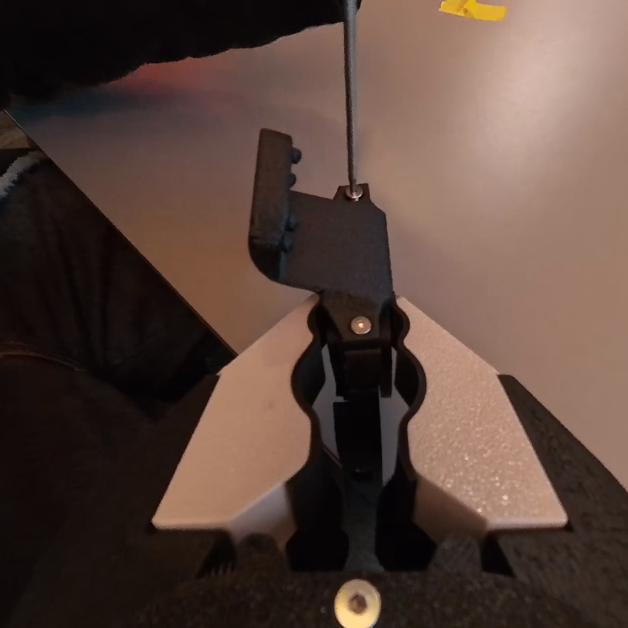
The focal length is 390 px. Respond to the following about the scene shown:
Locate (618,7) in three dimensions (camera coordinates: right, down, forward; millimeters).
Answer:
(268, -266, 322)

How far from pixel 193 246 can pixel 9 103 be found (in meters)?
0.196

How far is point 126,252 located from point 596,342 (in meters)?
0.336

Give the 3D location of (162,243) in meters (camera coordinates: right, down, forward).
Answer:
(-0.088, -0.041, 0.253)

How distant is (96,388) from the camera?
0.275 metres

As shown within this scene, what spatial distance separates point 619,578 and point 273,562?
0.050 meters

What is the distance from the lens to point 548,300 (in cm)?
19.2

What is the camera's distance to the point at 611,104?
0.262 meters

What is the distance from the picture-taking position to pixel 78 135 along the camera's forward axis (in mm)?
320

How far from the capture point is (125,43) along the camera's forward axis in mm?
261

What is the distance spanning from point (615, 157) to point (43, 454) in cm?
38.8

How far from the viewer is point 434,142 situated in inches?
10.51

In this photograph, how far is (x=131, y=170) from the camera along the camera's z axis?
0.292 metres

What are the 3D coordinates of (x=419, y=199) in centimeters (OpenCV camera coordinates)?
(6.9, -7.1, 24.3)

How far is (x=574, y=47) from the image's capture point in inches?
11.87

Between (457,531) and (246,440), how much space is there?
0.043 m

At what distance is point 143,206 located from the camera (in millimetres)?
272

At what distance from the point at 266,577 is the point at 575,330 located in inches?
7.63
